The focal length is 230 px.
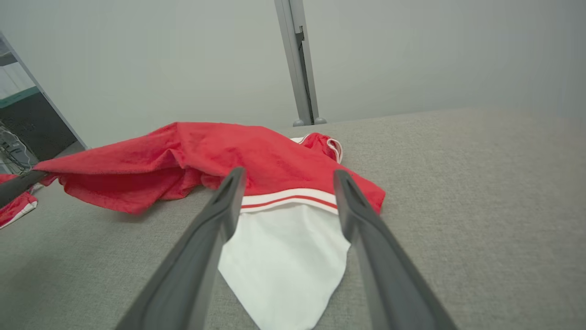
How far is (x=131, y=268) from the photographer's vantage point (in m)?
0.22

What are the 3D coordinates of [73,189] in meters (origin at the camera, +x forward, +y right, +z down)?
(0.253, -0.255, 0.032)

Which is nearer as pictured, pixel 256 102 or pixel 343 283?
pixel 343 283

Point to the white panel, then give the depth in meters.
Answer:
(284,256), 0.193 meters

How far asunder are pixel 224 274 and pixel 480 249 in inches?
8.33

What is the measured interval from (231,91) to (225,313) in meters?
0.66

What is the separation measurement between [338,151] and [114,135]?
1.05m

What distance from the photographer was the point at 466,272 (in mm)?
162

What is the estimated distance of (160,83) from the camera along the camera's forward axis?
75.0 centimetres

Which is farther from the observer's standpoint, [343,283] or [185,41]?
[185,41]

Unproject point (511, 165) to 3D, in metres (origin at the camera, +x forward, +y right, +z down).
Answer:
(0.237, 0.241, 0.003)

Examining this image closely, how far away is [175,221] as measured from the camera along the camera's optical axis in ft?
0.87

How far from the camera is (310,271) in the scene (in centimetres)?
17.9

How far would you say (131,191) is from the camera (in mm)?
278

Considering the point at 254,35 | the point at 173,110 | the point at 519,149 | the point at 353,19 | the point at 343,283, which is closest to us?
the point at 343,283

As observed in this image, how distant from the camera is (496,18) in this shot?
0.49 m

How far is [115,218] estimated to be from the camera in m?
0.29

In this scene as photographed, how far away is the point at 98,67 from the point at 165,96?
0.840 feet
